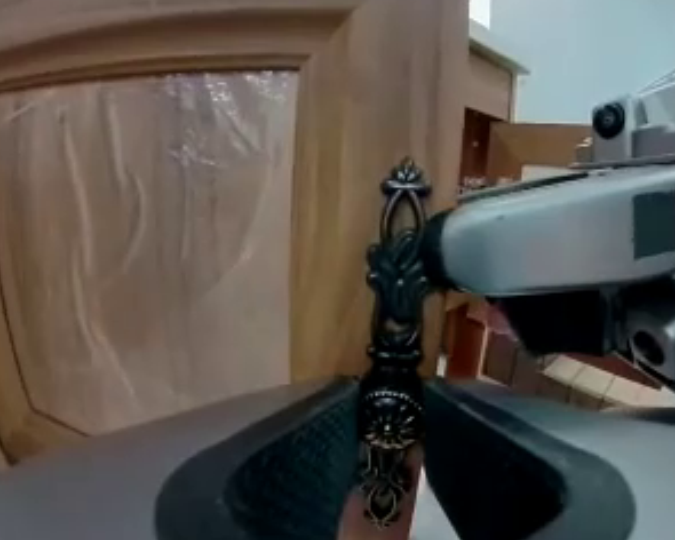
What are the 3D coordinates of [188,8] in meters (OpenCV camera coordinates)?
(-0.049, -0.079, 0.086)

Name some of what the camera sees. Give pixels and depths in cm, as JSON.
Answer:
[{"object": "ornate black handle", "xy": [396, 300], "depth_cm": 9.6}]

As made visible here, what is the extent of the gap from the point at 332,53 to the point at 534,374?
0.968 metres

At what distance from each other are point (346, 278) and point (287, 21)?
7.9 centimetres

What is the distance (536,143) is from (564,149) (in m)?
0.037

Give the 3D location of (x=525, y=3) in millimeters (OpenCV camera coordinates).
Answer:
(1625, -2327, 2206)

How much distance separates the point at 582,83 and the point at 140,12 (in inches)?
120.01

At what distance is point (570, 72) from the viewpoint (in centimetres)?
207.2

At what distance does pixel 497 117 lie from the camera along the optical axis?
39.4 cm

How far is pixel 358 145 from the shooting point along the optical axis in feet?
0.300

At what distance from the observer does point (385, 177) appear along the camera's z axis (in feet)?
0.302

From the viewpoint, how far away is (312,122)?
92mm

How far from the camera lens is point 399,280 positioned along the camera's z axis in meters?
0.095

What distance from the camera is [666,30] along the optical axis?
1392 mm

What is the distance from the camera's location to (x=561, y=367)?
2.652 ft
